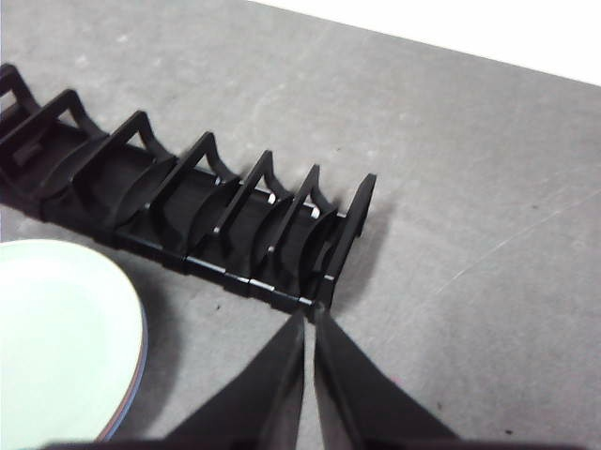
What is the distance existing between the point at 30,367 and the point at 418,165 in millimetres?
422

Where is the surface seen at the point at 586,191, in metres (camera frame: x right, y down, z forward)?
(0.318, -0.037, 0.486)

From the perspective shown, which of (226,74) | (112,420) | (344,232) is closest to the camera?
(112,420)

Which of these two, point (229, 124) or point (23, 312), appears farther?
point (229, 124)

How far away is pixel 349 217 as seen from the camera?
1.123 ft

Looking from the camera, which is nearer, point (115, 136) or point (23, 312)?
point (23, 312)

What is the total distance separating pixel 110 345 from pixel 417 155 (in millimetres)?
380

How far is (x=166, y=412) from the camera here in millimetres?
315

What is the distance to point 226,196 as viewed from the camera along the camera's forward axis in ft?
1.39

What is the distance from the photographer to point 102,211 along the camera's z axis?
1.263ft

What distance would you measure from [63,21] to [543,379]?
2.551 ft

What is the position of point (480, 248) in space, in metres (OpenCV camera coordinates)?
(0.173, 0.025, 0.427)

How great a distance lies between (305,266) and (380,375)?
0.29m

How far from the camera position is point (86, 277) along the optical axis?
1.173ft

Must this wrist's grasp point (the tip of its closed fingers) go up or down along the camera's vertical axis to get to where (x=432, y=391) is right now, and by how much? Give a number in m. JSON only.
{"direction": "down", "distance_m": 0.103}

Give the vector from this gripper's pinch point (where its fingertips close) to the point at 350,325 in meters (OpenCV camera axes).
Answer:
(0.036, 0.059, 0.243)

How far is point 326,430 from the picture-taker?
0.10m

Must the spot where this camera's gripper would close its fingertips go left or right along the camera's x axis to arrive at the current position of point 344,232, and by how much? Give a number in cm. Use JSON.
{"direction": "right", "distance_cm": 2.7}

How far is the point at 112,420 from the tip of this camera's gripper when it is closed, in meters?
0.23

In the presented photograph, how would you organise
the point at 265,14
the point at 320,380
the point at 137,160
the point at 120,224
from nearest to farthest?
the point at 320,380, the point at 120,224, the point at 137,160, the point at 265,14

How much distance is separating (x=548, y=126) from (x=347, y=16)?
0.35 metres

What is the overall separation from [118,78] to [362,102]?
1.073 feet

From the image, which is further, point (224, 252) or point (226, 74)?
point (226, 74)

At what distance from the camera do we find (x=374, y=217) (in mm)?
445

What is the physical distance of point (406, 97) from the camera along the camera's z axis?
0.58 metres

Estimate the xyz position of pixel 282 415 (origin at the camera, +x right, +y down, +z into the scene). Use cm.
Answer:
(-0.5, 3.7, 8.1)

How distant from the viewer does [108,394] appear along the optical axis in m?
0.31
